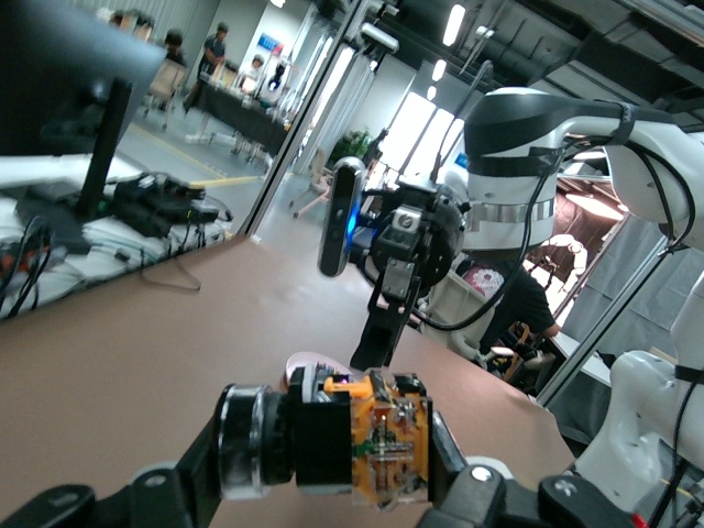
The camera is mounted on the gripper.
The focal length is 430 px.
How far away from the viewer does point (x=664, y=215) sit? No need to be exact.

~0.49 m

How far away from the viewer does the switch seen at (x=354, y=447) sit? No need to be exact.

~0.13 m

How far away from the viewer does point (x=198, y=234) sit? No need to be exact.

~1.29 m

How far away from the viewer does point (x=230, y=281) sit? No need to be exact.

~1.13 m

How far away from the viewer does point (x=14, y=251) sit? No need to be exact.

~0.68 m

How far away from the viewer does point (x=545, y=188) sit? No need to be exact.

~0.46 m

